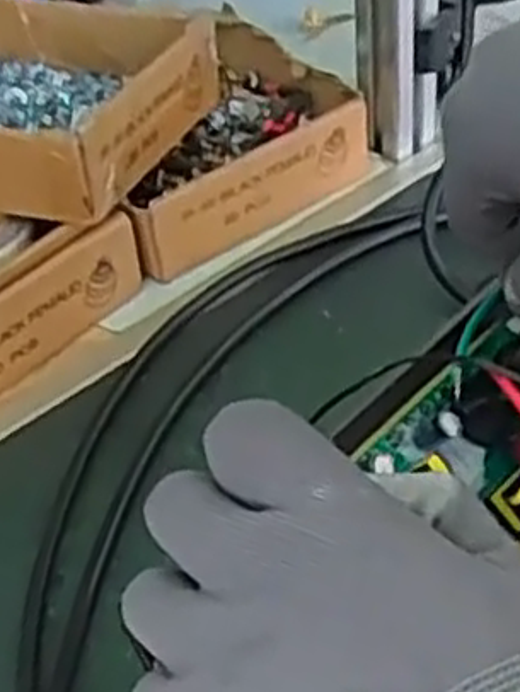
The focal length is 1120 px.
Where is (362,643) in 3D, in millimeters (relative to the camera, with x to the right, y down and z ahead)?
(21, 61, 226)

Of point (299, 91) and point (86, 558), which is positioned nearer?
point (86, 558)

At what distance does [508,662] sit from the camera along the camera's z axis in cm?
22.8

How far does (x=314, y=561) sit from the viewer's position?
23.5 cm

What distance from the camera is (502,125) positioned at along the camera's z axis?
35.1 centimetres

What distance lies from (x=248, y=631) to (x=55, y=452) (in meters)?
0.378

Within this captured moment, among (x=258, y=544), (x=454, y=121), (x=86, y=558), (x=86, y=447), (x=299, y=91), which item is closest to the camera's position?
(x=258, y=544)

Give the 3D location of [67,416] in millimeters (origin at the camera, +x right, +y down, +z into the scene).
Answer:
(-106, 39, 621)

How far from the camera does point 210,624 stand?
24.3cm

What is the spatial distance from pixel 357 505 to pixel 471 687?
0.153ft

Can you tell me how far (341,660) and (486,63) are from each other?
209 millimetres

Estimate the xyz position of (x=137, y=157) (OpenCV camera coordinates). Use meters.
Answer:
(-0.071, -0.107, 0.672)

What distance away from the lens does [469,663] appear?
225mm

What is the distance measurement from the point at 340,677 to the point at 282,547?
0.031m

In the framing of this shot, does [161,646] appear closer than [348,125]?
Yes

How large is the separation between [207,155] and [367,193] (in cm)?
10.8

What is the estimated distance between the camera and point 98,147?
0.632 metres

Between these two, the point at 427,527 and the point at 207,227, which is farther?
the point at 207,227

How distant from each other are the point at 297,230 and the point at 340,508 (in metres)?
0.501

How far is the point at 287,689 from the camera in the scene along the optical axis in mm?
223

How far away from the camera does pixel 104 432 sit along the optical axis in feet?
1.995

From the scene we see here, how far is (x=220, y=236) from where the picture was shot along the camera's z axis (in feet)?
2.344

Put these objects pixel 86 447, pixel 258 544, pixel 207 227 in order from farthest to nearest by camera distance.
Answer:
pixel 207 227 > pixel 86 447 > pixel 258 544
